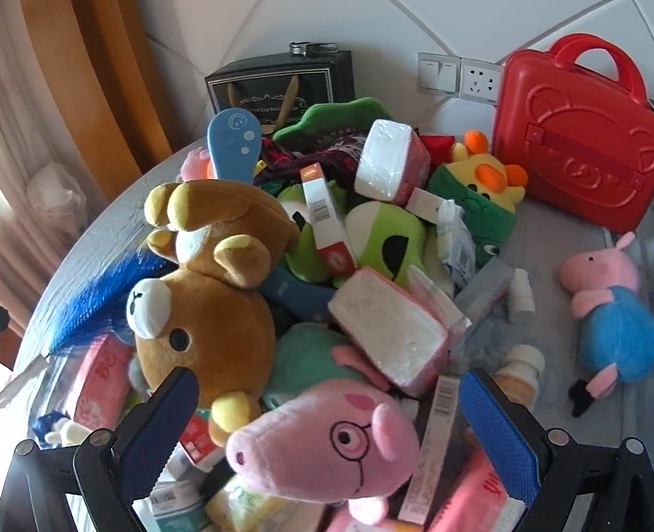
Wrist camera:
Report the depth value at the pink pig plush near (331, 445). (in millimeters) The pink pig plush near (331, 445) sits about 145 millimeters away.
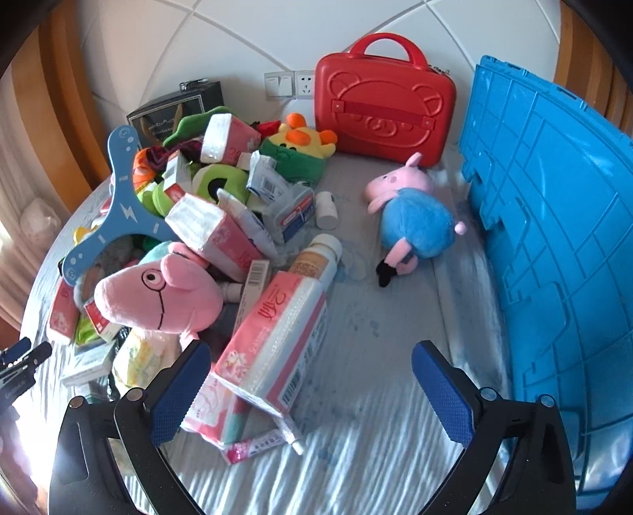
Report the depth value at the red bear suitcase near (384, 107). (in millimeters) The red bear suitcase near (384, 107) sits about 380 millimeters away.
